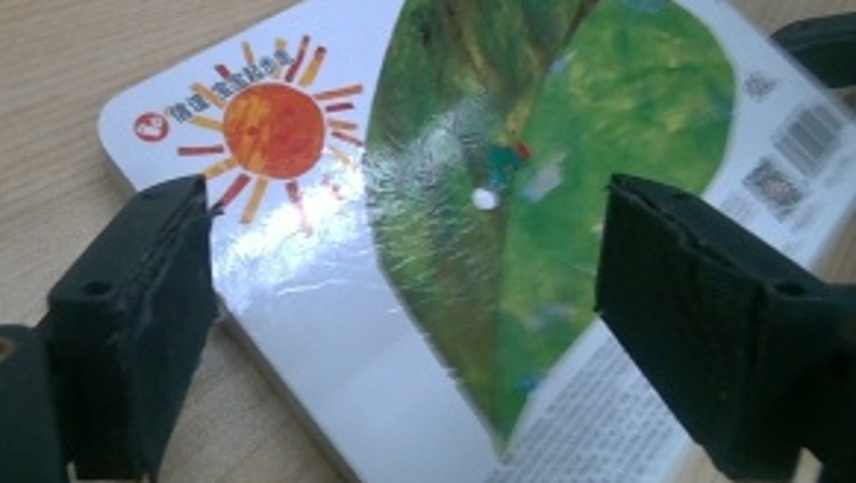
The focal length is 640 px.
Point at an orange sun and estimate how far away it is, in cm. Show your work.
Location: (275, 128)
Endpoints: (219, 69), (311, 169)
Size in pixels = √((311 - 219)² + (169 - 69)²) = 136 px
Physical size ≈ 3.1 cm
Depth = focal length · physical size / size in pixels = 640 · 3.1 / 136 = 14.6 cm
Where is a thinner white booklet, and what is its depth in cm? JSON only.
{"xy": [410, 125], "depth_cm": 15.0}
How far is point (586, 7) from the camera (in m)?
0.184
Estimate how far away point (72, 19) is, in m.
0.148
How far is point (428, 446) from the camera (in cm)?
11.8
